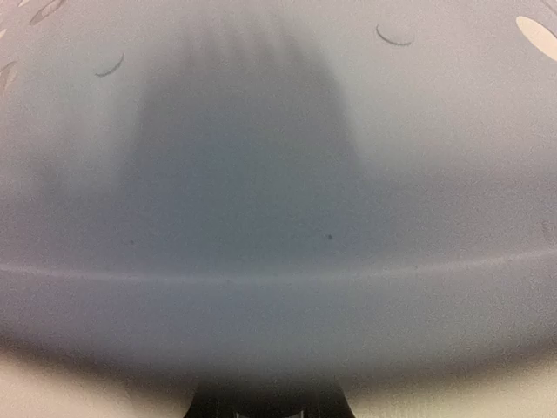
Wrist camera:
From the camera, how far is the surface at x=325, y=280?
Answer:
Somewhere near 11.3 centimetres.
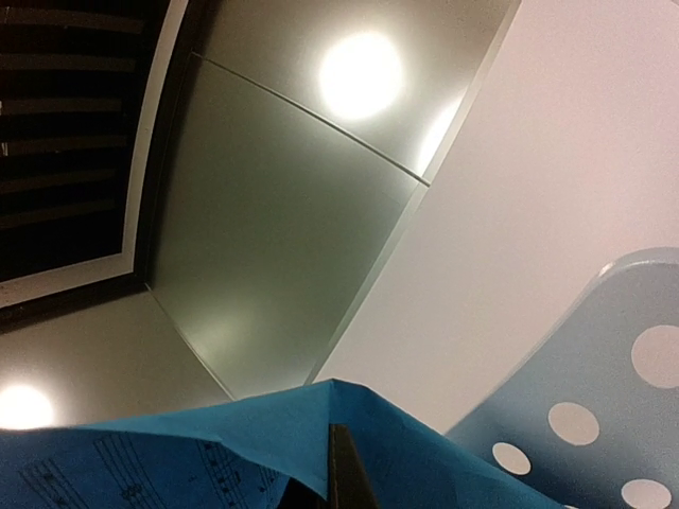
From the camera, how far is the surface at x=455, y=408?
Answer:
Somewhere near 63.6 centimetres.
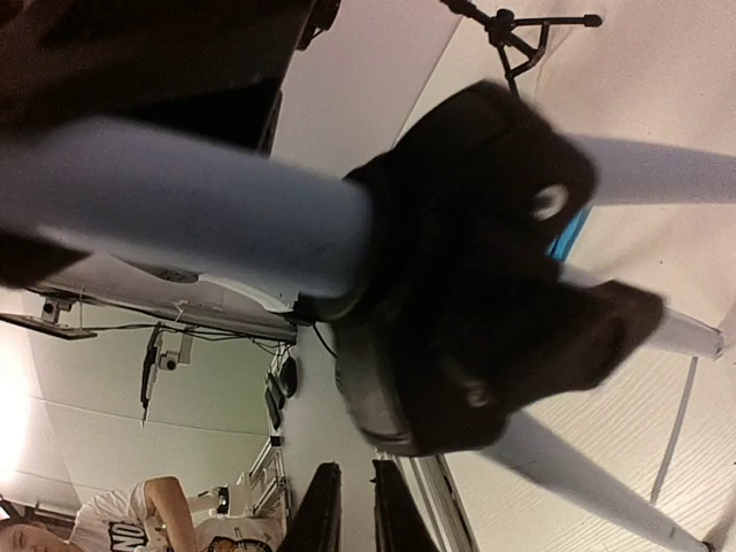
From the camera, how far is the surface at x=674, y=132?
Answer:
Somewhere near 25.6 centimetres.
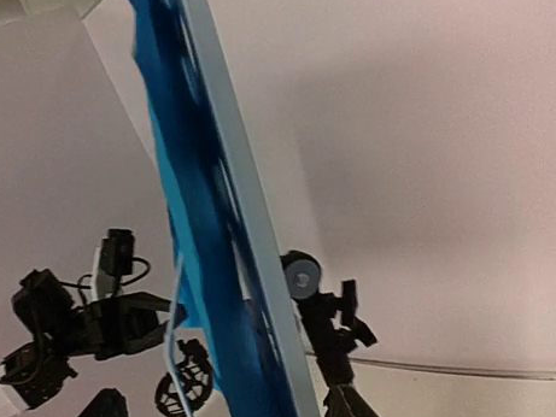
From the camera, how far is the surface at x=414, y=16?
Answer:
Somewhere near 48.3 centimetres.
